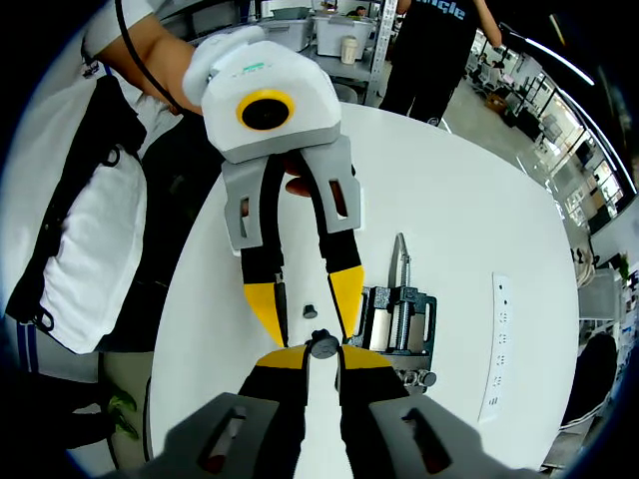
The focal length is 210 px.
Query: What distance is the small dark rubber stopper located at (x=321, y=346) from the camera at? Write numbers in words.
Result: Twelve centimetres.
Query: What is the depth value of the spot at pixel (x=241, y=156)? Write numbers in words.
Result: Eleven centimetres.
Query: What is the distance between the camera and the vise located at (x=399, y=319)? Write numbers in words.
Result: Twenty-four centimetres.
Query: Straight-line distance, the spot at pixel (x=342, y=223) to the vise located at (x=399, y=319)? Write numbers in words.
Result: Eighteen centimetres.
